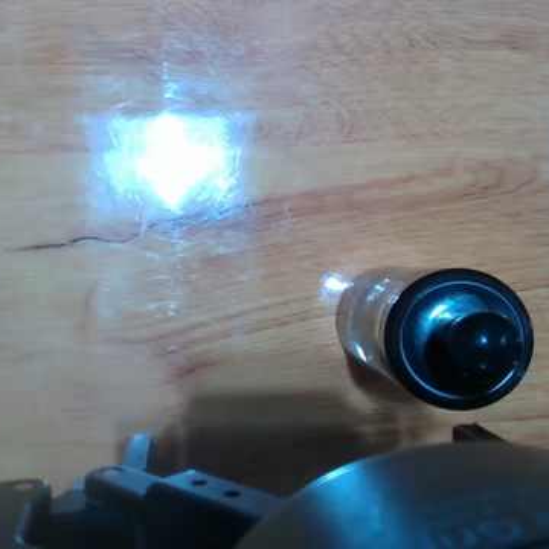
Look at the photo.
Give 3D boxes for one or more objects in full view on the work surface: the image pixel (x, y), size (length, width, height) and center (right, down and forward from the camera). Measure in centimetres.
clear jar with black lid: [455, 339], [6.1, 5.7, 15.4], [7.3, 2.7, 36.4] cm

